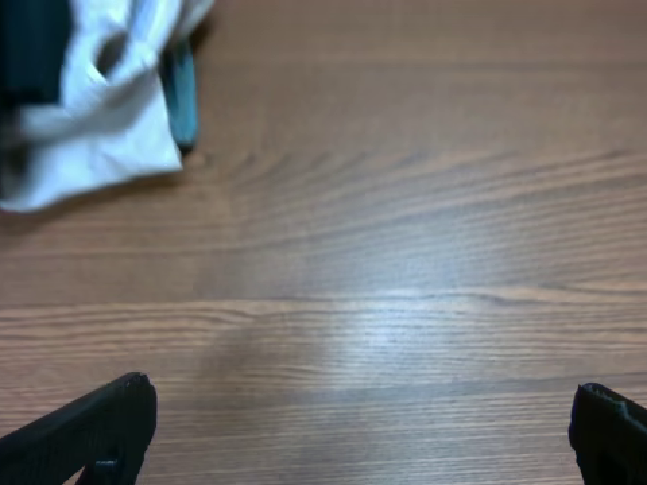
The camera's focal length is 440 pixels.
Lining the jaws up with the black garment at [2, 38] requires a translation of 0.197 m left and 0.069 m up.
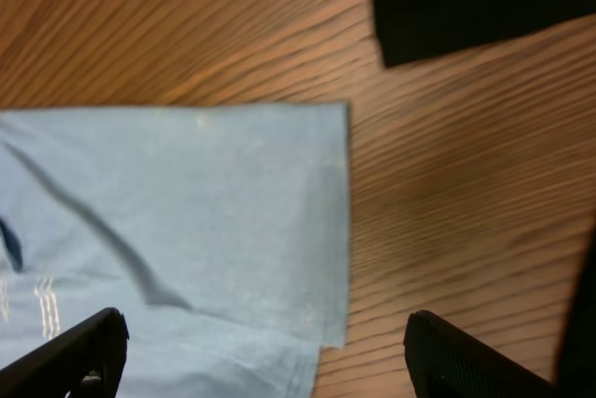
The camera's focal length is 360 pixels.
Lining the jaws up with the black garment at [426, 28] requires a translation of 0.084 m right and 0.074 m up.
